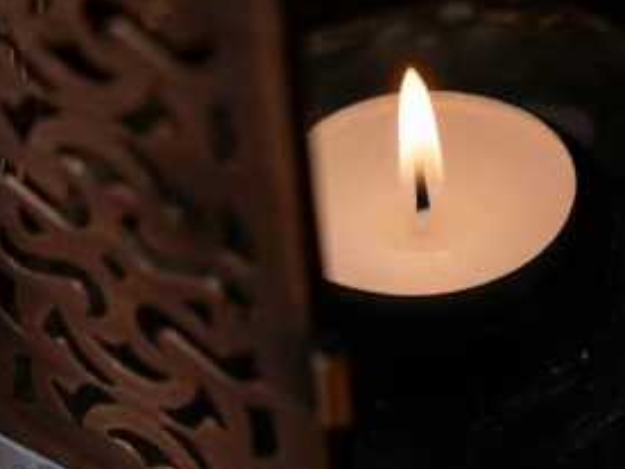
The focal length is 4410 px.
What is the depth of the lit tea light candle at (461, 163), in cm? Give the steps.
Opposite edges: (312, 183), (577, 183)
Real size: about 3.3 cm
Apparent size = 577 - 312 = 265 px
Depth = focal length * real size / apparent size = 4410 * 3.3 / 265 = 54.9 cm
